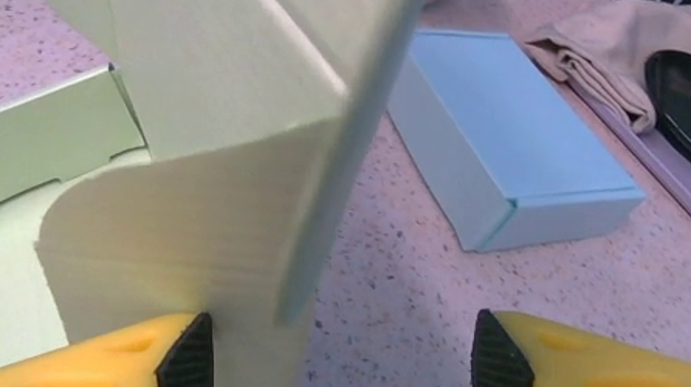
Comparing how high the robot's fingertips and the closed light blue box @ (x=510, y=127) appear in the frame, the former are lower.
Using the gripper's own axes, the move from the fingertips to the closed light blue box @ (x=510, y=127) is 10 cm right, 9 cm down and 25 cm forward.
